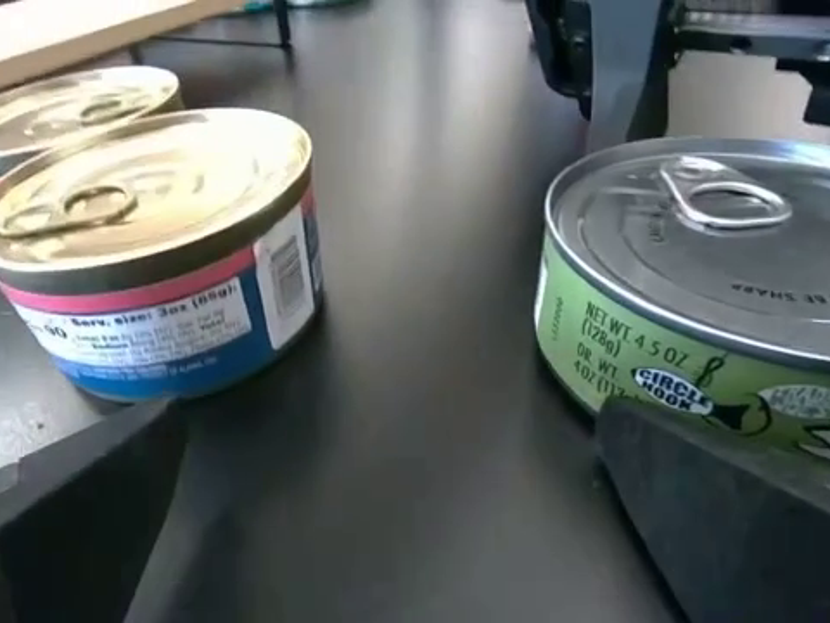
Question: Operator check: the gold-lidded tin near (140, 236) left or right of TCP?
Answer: Left

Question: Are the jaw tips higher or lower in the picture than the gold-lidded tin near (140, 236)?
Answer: Lower

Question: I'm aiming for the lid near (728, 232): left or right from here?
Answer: Right

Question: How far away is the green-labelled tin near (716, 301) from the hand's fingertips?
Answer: Approx. 6cm

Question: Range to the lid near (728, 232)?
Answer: Approx. 11cm

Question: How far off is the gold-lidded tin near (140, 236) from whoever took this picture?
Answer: Approx. 11cm

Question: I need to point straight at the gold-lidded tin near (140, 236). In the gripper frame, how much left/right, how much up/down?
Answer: Left by 5cm / up by 3cm

